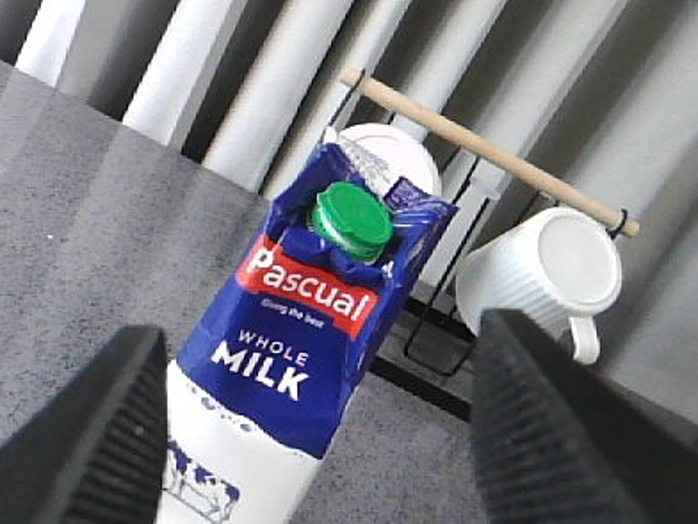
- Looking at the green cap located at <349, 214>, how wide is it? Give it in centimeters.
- It measures about 3.0 cm.
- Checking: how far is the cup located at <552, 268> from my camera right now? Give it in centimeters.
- Somewhere near 58.4 cm.
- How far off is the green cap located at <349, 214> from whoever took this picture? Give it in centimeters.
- It's about 32.3 cm away.
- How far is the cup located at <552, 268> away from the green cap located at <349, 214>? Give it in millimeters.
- About 301 mm, straight-line.
